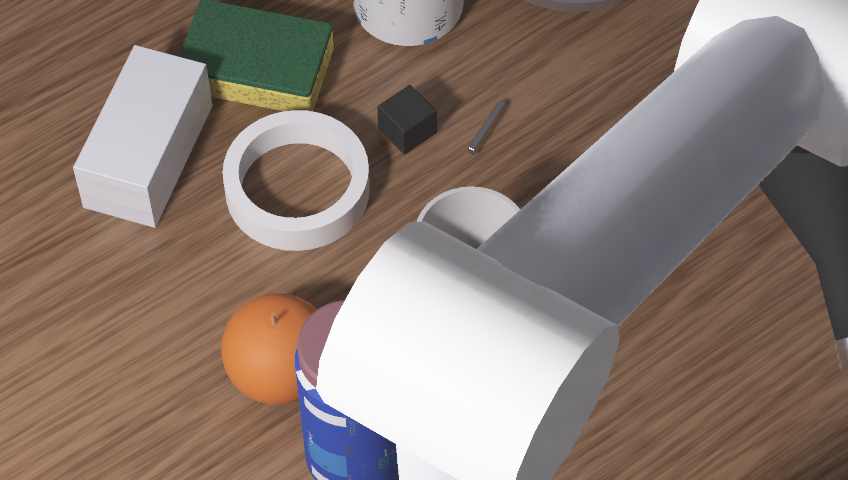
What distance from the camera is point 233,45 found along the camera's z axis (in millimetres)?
1480

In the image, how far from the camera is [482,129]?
4.820 ft

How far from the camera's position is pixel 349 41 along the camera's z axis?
151.7 cm

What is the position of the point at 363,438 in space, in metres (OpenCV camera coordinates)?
(-0.035, 0.116, 1.257)

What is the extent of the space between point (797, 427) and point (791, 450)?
0.017 meters

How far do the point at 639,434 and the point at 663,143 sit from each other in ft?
1.518

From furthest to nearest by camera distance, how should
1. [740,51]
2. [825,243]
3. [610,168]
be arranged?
[825,243] → [740,51] → [610,168]

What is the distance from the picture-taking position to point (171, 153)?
1.425m

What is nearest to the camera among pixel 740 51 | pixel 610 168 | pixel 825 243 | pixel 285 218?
pixel 610 168

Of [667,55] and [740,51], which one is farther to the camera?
[667,55]

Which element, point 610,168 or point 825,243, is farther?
point 825,243

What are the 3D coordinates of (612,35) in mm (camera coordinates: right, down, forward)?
(133, -144, 1519)

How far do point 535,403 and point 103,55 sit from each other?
783 millimetres

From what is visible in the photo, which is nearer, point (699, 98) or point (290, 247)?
point (699, 98)

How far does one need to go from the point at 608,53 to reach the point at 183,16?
302 mm

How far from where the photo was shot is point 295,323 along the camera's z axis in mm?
1323

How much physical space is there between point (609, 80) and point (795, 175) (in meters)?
0.286

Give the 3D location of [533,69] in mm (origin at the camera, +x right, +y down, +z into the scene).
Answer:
(76, -119, 1504)

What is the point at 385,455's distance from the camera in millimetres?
1288

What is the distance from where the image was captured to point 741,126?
0.946m

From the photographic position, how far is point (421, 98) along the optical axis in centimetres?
145.6

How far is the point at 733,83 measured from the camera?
0.959 m

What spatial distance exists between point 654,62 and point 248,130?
11.41 inches
